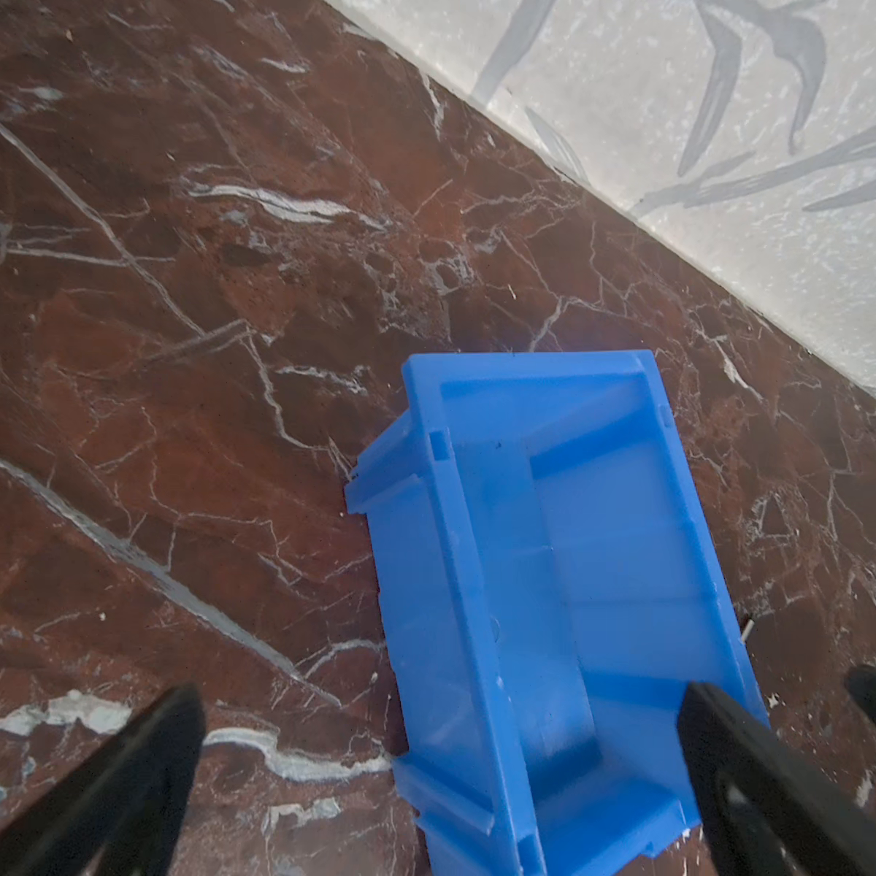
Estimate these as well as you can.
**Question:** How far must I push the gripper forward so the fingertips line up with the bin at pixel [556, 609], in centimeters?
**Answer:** Around 18.2 centimeters forward.

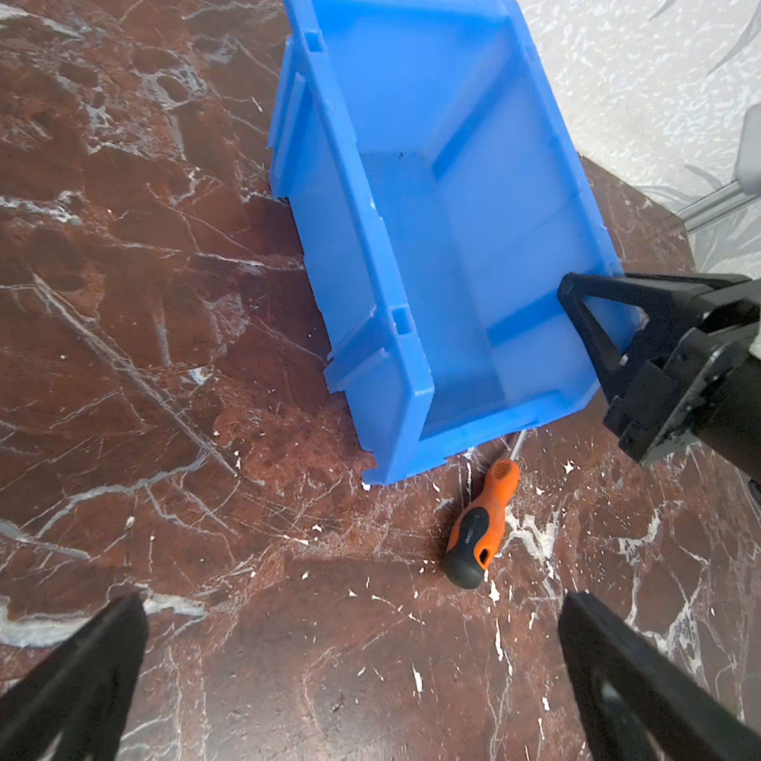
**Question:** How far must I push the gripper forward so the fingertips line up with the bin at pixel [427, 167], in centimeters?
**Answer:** Around 33.0 centimeters forward.

